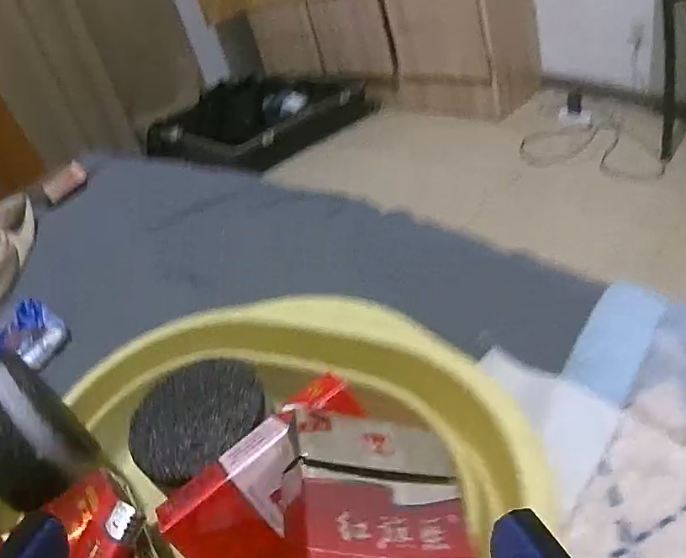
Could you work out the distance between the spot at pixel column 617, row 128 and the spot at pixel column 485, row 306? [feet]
4.7
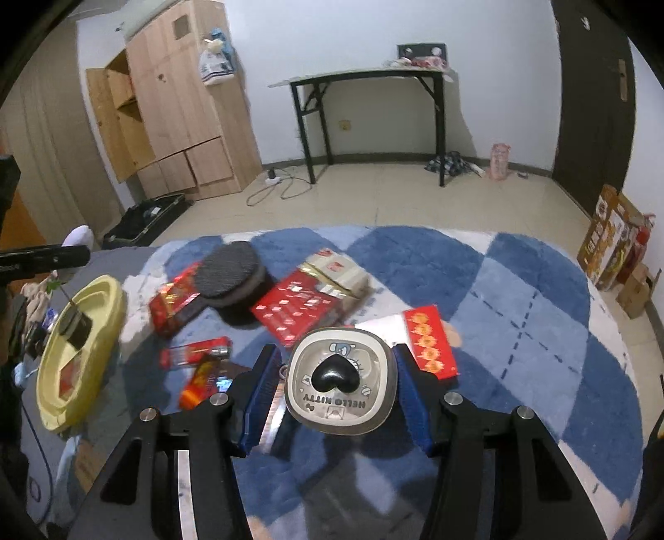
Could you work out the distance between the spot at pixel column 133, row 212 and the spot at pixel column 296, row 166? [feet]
4.6
